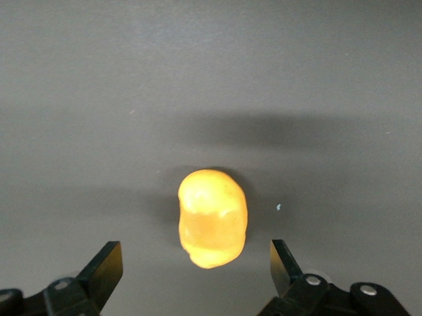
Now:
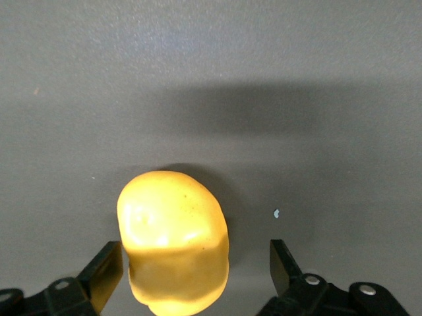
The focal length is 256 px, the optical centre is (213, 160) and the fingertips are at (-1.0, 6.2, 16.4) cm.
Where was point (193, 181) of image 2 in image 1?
[229, 178]
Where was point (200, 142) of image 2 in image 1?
[233, 153]
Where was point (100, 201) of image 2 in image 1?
[161, 187]
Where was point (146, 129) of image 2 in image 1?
[198, 142]
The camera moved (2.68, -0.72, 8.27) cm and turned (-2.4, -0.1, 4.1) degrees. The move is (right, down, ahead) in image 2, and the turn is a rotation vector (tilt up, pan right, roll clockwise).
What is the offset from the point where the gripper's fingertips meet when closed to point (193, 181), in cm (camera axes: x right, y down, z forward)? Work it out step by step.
Same point in image 1: (229, 178)
Lens distortion: small
With the camera's turn undone = (229, 178) rotated by (2.4, 0.1, -4.1) degrees = (230, 166)
Disparity in x = 230 − 193 = 37 px
Pixels from centre = 230 − 213 = 17 px
Depth = (focal length × move right − pixels from centre × move ahead) / disparity = (256 × 2.68 − 17 × 8.27) / 37 = (686.08 − 140.59) / 37 = 545.49 / 37 = 14.7 cm
Right of the camera = (x − centre x) × depth / focal length = (193 − 213) × 14.7 / 256 = -1.1 cm
Down from the camera = (y − centre y) × depth / focal length = (181 − 160) × 14.7 / 256 = 1.2 cm
From the fingertips = (right, down, depth) − fingertips = (-1.1, 1.2, 14.7) − (-1.0, 6.2, 16.4) = (-0.1, -5.0, -1.7) cm
Between the fingers? no
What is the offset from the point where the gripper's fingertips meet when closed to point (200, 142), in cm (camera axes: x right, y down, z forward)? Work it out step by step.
Same point in image 1: (233, 153)
Lens distortion: small
With the camera's turn undone = (233, 153) rotated by (2.4, 0.1, -4.1) degrees = (233, 141)
Disparity in x = 233 − 200 = 33 px
Pixels from centre = 233 − 213 = 20 px
Depth = (focal length × move right − pixels from centre × move ahead) / disparity = (256 × 2.68 − 20 × 8.27) / 33 = (686.08 − 165.4) / 33 = 520.68 / 33 = 15.8 cm
Right of the camera = (x − centre x) × depth / focal length = (200 − 213) × 15.8 / 256 = -0.8 cm
Down from the camera = (y − centre y) × depth / focal length = (142 − 160) × 15.8 / 256 = -1.1 cm
From the fingertips = (right, down, depth) − fingertips = (-0.8, -1.1, 15.8) − (-1.0, 6.2, 16.4) = (0.2, -7.3, -0.6) cm
Between the fingers? no
